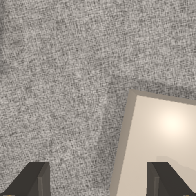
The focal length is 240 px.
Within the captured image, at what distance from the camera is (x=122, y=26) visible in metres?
0.346

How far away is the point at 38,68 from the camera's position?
0.354 meters

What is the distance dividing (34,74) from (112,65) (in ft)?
0.382

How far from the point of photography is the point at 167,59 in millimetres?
354

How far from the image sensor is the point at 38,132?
36.9 cm

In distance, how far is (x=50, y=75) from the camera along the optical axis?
14.02 inches

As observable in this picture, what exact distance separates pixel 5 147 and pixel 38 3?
0.727ft

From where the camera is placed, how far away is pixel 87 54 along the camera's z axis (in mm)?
352

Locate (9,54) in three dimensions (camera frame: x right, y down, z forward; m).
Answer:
(-0.130, -0.065, 0.350)

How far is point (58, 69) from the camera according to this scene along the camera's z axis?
1.164ft

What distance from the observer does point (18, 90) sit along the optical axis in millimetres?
359

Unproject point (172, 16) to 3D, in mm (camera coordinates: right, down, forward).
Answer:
(107, -118, 345)

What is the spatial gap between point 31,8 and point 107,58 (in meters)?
0.130

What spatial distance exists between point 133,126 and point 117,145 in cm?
8.6

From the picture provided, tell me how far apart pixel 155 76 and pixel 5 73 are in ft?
0.731

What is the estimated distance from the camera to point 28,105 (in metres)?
0.363

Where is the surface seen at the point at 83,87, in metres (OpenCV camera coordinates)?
(-0.022, -0.016, 0.359)
